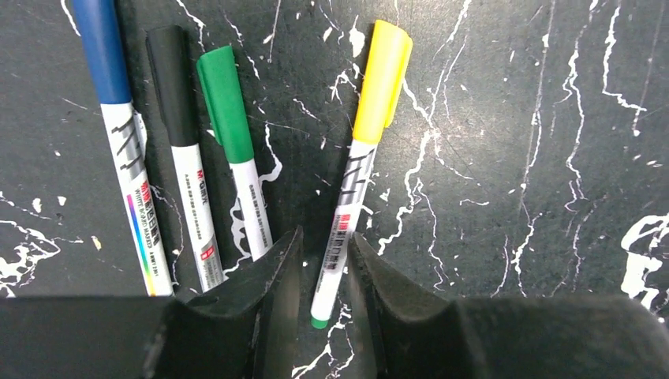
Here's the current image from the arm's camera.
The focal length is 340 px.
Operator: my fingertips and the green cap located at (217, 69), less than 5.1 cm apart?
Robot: Nope.
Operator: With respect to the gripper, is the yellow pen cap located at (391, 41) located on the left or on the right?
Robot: right
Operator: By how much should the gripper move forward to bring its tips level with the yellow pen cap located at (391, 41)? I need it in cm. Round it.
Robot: 3
